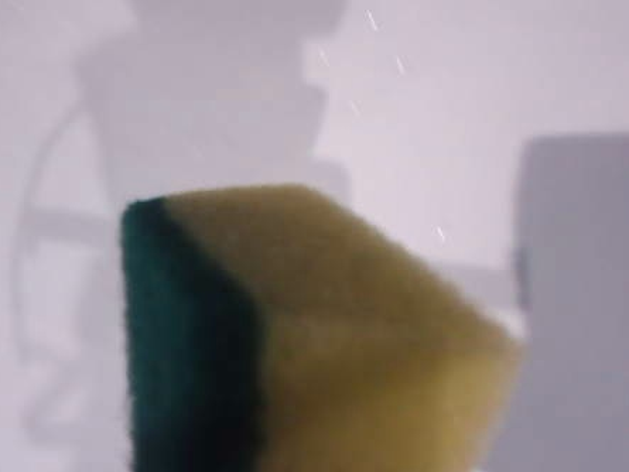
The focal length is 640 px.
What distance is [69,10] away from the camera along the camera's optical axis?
29.3 centimetres

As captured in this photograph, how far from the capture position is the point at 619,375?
0.658 ft

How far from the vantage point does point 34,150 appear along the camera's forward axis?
0.294 metres

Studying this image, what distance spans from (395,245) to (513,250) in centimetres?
4.0

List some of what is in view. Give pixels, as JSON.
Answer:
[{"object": "sponge", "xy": [314, 382]}]

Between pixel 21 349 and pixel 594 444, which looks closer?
pixel 594 444

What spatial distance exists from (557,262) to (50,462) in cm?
22.0

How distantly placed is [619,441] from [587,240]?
0.061 metres

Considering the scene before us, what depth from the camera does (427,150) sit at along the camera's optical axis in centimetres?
22.7

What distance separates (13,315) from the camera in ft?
0.949

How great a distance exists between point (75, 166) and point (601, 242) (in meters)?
0.214

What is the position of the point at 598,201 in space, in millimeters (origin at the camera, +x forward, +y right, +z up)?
(206, 89, 11)

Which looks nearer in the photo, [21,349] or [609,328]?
[609,328]

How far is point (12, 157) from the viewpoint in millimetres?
299

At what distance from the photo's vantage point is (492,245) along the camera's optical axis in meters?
0.217

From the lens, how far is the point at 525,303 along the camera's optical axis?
0.695 feet

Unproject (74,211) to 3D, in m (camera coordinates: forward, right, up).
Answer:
(0.282, -0.107, 0.011)
